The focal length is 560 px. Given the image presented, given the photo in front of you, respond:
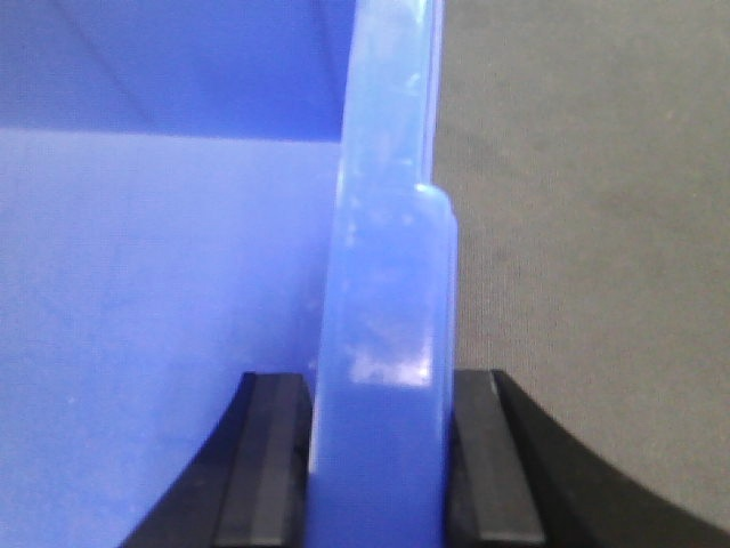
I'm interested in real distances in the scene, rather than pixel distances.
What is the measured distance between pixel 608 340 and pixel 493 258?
0.109 meters

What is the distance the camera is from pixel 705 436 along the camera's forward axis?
15.53 inches

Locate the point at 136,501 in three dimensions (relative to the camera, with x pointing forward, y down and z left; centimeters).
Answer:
(25.4, 11.0, 10.1)

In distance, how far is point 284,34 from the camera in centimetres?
22.7

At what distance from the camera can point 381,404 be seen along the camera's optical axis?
91mm

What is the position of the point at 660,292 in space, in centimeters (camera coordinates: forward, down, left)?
(45.5, 3.1, -24.0)

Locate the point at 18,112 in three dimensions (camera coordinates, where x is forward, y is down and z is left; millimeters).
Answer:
(297, -74, 179)

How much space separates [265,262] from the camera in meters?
0.286

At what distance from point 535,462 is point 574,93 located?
566mm

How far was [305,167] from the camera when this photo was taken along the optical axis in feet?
0.987

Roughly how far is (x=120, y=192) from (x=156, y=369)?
0.098 metres

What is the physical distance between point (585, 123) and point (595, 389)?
27.2 cm

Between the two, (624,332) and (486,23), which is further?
(486,23)

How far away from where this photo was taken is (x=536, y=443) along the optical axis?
0.284ft

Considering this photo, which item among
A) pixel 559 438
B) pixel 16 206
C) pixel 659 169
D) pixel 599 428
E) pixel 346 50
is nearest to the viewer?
pixel 559 438

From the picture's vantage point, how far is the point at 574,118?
22.09 inches

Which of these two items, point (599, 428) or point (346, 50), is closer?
point (346, 50)

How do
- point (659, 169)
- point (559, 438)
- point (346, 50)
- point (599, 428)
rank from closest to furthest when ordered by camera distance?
point (559, 438) → point (346, 50) → point (599, 428) → point (659, 169)

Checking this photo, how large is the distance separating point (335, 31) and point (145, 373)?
0.180 meters

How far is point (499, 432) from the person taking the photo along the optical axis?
0.093 meters

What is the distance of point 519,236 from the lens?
487mm

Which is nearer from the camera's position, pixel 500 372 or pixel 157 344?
pixel 500 372

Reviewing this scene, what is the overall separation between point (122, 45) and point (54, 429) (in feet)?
0.583
